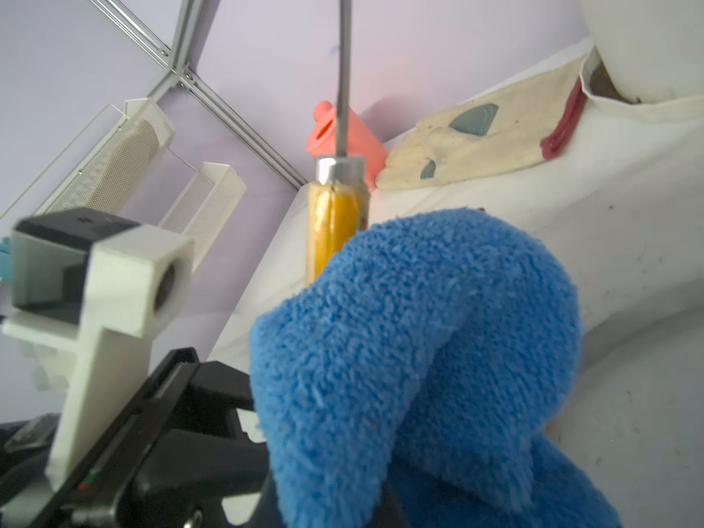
[INFO] further back: pixel (397, 328) or pixel (661, 77): Pixel (661, 77)
[INFO] pixel (642, 158) to pixel (97, 102) straight line: 33.0 inches
[INFO] depth to pixel (97, 102): 21.7 inches
[INFO] pixel (174, 476) camera distance: 4.0 inches
[INFO] 3D dist pixel (397, 328) to pixel (661, 77): 11.2 inches
[INFO] pixel (642, 158) camera depth: 9.3 inches
[INFO] pixel (373, 101) depth from viewpoint: 21.4 inches
